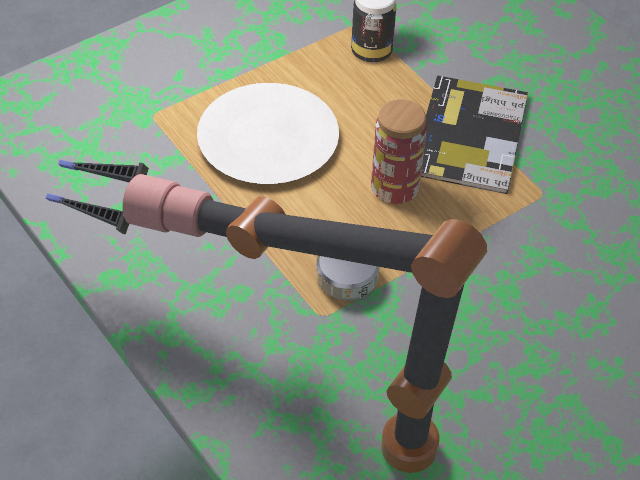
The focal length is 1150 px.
larger camera distance the plate at pixel column 268, row 133 or the spot at column 2, row 334 = spot at column 2, row 334
larger camera distance the spot at column 37, row 312 or the can at pixel column 345, row 278 = spot at column 37, row 312
larger camera distance the spot at column 305, row 23 or the spot at column 397, row 149 = spot at column 305, row 23
camera range to the book at pixel column 472, row 134 (m) = 1.7
depth to the jar at pixel column 398, row 151 (m) = 1.6
